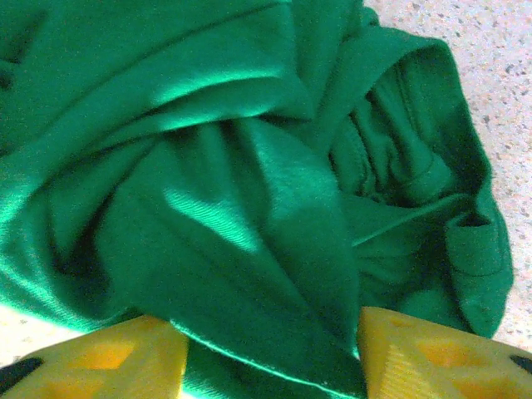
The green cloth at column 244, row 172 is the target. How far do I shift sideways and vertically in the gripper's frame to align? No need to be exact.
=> Move the gripper 0.01 m left and 0.04 m up.
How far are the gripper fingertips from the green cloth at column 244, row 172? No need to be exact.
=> It measures 0.04 m.
